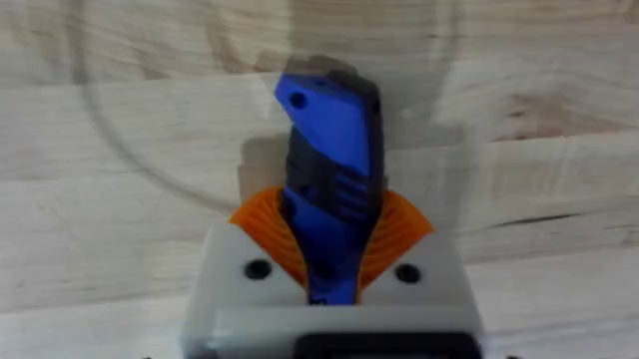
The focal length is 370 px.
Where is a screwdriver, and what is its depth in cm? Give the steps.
Position in the image: (329, 130)
Edges: (283, 189), (383, 183)
Apparent span = sqrt((383 - 283)^2 + (189 - 183)^2) = 100 px
Real span ≈ 5.0 cm
Depth = focal length * real span / apparent span = 370 * 5.0 / 100 = 18.5 cm
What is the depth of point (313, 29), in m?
0.158
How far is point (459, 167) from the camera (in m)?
0.203
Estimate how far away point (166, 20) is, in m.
0.150
